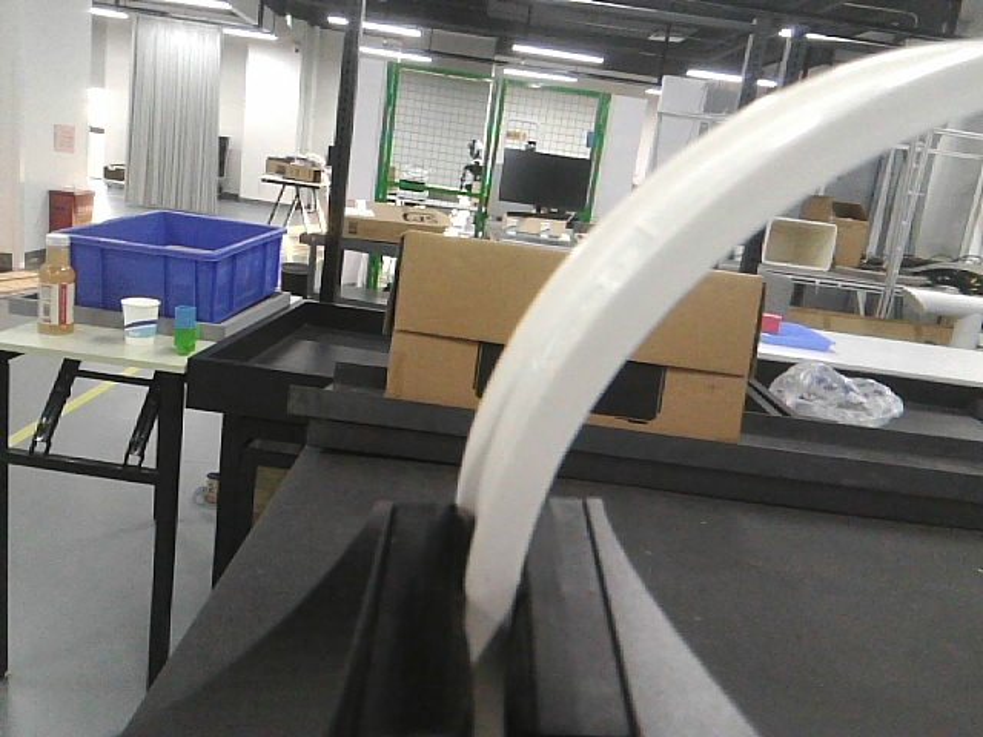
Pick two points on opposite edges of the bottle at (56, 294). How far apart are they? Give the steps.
Real size ≈ 19.5 cm
Edges: (55, 334), (58, 234)
Apparent size = √((58 − 55)² + (334 − 234)²) = 100 px
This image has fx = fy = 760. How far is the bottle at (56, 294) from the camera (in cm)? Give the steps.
Depth = focal length × real size / apparent size = 760 × 19.5 / 100 = 148.2 cm
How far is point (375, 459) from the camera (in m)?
1.021
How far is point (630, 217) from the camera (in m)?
0.086
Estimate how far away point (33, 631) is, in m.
1.696
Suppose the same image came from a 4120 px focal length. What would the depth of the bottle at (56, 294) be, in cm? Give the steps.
Depth = focal length × real size / apparent size = 4120 × 19.5 / 100 = 803.4 cm
